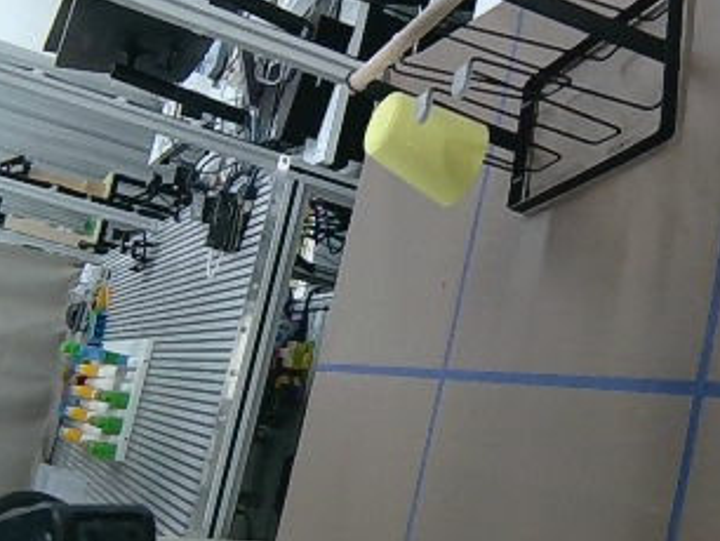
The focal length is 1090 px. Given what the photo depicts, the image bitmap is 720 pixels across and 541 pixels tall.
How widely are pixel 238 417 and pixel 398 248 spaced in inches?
33.41

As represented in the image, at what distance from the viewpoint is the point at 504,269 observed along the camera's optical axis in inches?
38.64

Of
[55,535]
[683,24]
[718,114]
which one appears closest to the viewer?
[55,535]

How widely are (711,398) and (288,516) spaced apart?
32.41 inches

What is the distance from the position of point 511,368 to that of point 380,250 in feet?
1.39

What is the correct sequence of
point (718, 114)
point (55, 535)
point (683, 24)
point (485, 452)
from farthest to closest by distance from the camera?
point (485, 452)
point (683, 24)
point (718, 114)
point (55, 535)

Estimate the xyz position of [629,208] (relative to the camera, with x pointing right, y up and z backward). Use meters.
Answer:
(0.204, 0.048, -0.808)

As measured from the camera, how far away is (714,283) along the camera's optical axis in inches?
27.07

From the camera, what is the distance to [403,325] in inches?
46.51

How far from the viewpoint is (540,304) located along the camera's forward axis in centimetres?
90.2

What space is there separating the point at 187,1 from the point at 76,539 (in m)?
1.18

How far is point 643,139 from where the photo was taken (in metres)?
0.80

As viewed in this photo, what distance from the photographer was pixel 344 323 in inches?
53.92

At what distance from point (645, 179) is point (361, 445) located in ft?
1.76

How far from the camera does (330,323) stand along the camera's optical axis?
1421 millimetres

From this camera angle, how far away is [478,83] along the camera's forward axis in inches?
45.69

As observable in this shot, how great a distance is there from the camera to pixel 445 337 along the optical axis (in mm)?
1067

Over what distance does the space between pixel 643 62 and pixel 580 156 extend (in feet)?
0.32

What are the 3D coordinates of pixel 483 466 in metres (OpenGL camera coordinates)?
(0.106, -0.169, -0.923)

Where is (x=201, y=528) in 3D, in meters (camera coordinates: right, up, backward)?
(-0.286, -0.469, -2.009)

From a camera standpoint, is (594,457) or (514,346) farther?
(514,346)

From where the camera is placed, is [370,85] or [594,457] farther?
[370,85]
